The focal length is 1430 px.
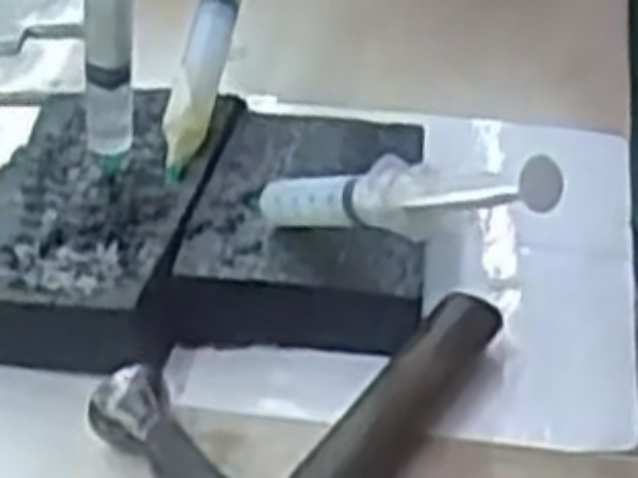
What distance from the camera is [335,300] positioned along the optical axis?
1.623ft

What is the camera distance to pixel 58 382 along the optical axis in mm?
506

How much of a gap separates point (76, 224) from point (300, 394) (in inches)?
4.18

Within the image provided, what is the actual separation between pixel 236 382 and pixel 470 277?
0.321 feet

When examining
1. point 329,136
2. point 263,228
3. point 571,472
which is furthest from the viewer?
point 329,136

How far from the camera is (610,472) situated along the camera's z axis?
1.521ft

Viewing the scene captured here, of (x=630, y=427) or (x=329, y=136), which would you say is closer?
(x=630, y=427)

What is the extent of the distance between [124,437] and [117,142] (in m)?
0.113

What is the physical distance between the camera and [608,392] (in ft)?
1.612

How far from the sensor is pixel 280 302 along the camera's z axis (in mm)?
499

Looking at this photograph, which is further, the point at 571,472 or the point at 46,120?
the point at 46,120

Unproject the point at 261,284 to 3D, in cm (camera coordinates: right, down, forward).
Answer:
(-2.0, 1.6, 49.6)

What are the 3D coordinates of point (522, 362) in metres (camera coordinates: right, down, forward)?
(0.072, 0.043, 0.500)

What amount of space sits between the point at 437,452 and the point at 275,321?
7.9 cm

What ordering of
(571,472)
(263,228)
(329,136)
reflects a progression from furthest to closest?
1. (329,136)
2. (263,228)
3. (571,472)

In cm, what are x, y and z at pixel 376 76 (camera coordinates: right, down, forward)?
(2.7, -7.5, 65.9)

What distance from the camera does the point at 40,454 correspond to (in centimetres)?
48.7

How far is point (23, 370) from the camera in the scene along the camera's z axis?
0.510 metres

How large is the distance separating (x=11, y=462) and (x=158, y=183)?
11.6 centimetres

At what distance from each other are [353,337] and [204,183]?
3.25 inches

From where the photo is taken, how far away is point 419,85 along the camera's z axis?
0.659 metres

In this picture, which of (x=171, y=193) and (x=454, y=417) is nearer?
(x=454, y=417)

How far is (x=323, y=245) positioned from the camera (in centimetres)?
50.4
